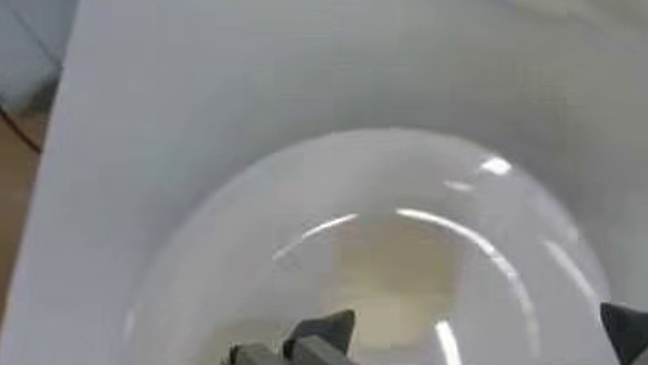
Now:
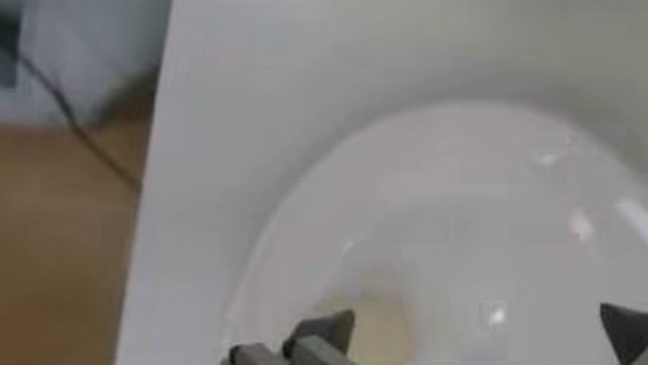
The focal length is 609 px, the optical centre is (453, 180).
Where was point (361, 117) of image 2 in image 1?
[282, 136]
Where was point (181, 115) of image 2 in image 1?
[81, 122]
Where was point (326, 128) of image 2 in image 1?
[243, 145]
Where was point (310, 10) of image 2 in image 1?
[232, 18]
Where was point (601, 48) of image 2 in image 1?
[542, 80]
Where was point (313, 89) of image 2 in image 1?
[231, 103]
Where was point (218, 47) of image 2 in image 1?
[127, 51]
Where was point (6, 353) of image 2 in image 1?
out of view
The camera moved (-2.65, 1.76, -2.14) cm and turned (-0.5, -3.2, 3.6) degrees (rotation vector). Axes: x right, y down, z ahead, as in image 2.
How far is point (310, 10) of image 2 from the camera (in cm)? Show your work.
In image 1: (232, 18)
Lens distortion: small
Without the rotation = (232, 18) rotated by (0.5, 3.2, -3.6) degrees = (260, 28)
Shift in x = 260 − 310 = -50 px
Pixels from centre = 260 − 453 = -193 px
Depth = (focal length × move right − pixels from centre × move ahead) / shift = (609 × (-2.65) − (-193) × (-2.14)) / (-50) = (-1613.85 − 413.02) / (-50) = -2026.87 / (-50) = 40.5 cm
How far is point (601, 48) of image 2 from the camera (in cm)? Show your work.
In image 1: (542, 80)
Lens distortion: small
Without the rotation = (542, 80) rotated by (0.5, 3.2, -3.6) degrees = (570, 67)
Shift in x = 570 − 601 = -31 px
Pixels from centre = 570 − 453 = 117 px
Depth = (focal length × move right − pixels from centre × move ahead) / shift = (609 × (-2.65) − 117 × (-2.14)) / (-31) = (-1613.85 − (-250.38)) / (-31) = -1363.47 / (-31) = 44.0 cm
